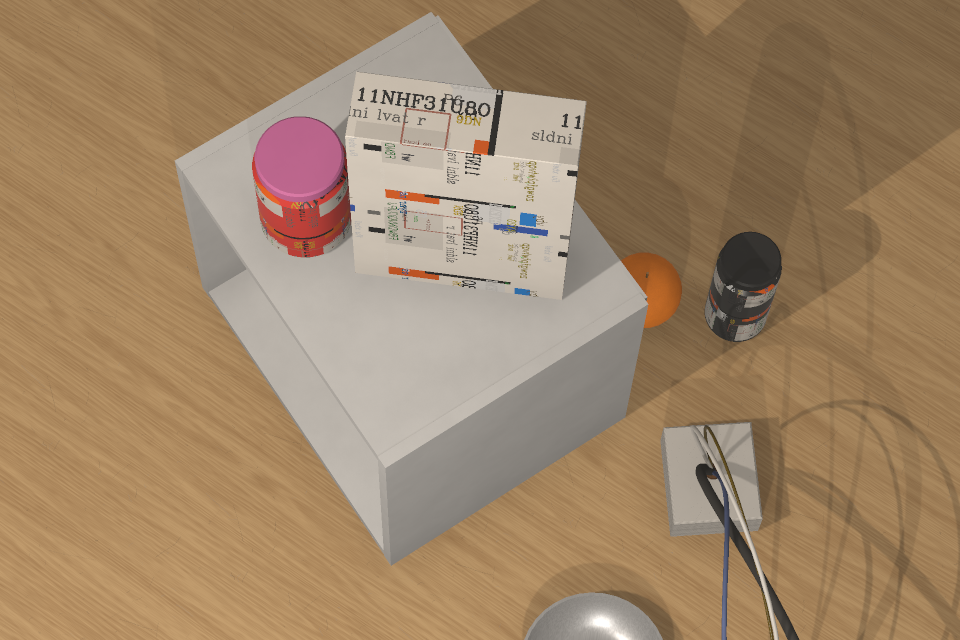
Operator: Looking at this photo, would you say the spot at pixel (x=653, y=275) is nearer to the camera than the box at (x=462, y=183)?
Robot: No
Operator: Give me the range from the camera to the jar at (x=743, y=286). Tell me briefly.
Robot: The jar at (x=743, y=286) sits about 2.52 m away.
Operator: From where this photo was taken, how far away is the spot at pixel (x=556, y=602)? Tell me briefly.
Robot: Depth: 2.52 m.
Operator: What's the spatial distance between the jar at (x=743, y=286) and the box at (x=462, y=183)? Tell me briefly.
Robot: About 0.48 m, straight-line.
Operator: What's the length of the vector from the spot at pixel (x=862, y=135) to the spot at pixel (x=556, y=602)? Tell me briefly.
Robot: Around 0.62 m.
Operator: So how far away from us is the spot at pixel (x=706, y=29) in this picture? Tell me briefly.
Robot: It's about 2.79 m away.
Operator: From this vantage point, how far off is the spot at pixel (x=915, y=82)? Tell me briefly.
Robot: I'd estimate 2.77 m.
